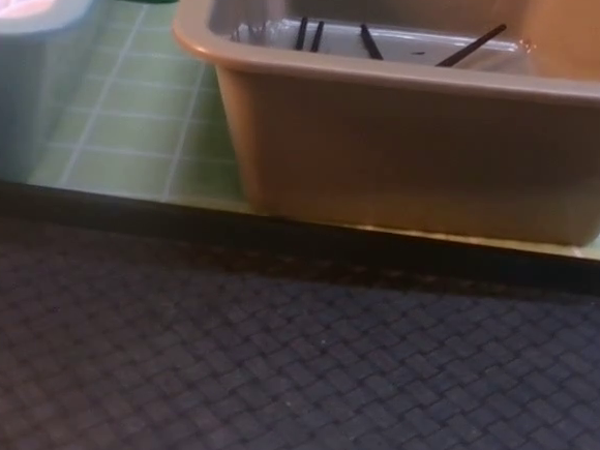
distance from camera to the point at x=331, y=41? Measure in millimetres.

~616 millimetres.

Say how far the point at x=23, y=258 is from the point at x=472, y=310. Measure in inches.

~7.2 inches.

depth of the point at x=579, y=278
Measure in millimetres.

~381 millimetres.

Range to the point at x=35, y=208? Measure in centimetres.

~40.9 centimetres.

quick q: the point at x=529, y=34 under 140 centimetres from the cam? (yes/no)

Yes.

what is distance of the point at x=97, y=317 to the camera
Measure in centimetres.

~35.6 centimetres.

